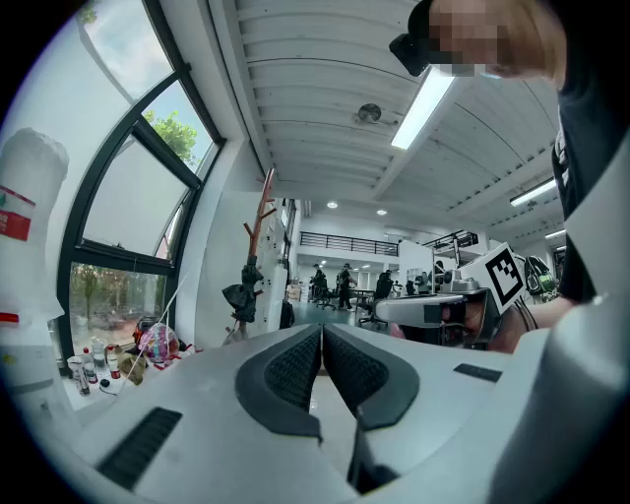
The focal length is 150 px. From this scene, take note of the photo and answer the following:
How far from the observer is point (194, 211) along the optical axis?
3.777 feet

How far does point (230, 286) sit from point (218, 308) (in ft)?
2.35

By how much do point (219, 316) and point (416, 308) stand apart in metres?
1.32

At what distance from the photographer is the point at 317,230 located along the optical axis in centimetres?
401.7

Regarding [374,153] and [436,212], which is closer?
[374,153]

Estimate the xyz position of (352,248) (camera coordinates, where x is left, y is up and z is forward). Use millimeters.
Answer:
(-963, 63, 3931)

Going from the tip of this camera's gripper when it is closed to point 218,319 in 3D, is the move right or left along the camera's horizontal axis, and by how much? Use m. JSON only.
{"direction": "left", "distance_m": 0.799}

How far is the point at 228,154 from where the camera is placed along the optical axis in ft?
4.27

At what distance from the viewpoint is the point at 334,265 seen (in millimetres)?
4010

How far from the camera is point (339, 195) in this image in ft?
8.39

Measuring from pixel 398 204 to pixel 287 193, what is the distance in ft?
6.87

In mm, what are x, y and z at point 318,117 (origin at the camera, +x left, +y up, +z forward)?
(-15, 1508, 1348)

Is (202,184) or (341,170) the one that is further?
(341,170)

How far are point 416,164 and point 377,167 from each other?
1.965 ft

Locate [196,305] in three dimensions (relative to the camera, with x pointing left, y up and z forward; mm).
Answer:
(1005, -458, 999)

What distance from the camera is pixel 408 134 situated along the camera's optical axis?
1.04 metres

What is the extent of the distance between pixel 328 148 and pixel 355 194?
1.02 m

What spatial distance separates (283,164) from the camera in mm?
2187

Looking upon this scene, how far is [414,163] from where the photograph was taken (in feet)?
5.82

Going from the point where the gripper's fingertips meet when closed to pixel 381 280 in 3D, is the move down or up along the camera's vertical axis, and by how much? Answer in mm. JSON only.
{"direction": "down", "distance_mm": 541}

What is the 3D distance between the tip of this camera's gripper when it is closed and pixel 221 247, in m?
1.28

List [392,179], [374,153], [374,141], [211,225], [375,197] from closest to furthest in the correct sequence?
[211,225], [374,141], [374,153], [392,179], [375,197]

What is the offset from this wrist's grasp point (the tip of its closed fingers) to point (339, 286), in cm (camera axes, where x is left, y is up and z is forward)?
(-57.6, -90.4, 374.3)

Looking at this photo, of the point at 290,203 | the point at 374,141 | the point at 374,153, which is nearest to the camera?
the point at 374,141

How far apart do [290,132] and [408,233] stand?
408.6 centimetres

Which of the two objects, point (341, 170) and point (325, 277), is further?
point (325, 277)

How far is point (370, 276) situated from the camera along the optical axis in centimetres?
388.7
